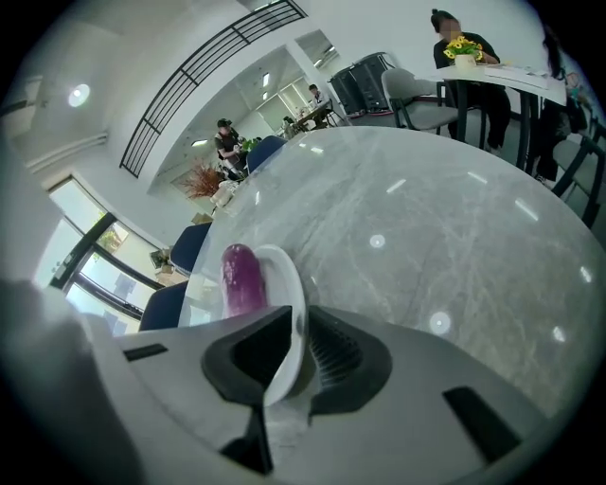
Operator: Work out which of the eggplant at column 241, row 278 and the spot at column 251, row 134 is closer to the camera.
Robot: The eggplant at column 241, row 278
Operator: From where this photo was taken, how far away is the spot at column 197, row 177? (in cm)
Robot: 56.2 centimeters
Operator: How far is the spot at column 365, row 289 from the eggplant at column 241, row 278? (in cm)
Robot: 11.6 centimeters
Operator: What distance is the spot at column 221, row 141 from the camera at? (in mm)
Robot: 1951 millimeters
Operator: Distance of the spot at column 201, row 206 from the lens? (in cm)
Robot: 469.1 centimeters
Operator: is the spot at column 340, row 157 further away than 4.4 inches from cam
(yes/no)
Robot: Yes
